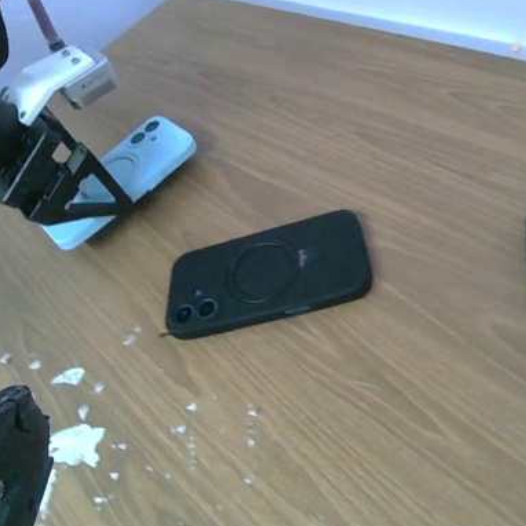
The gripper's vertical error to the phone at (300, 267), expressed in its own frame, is 5in down.
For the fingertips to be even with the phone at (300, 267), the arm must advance 10in.
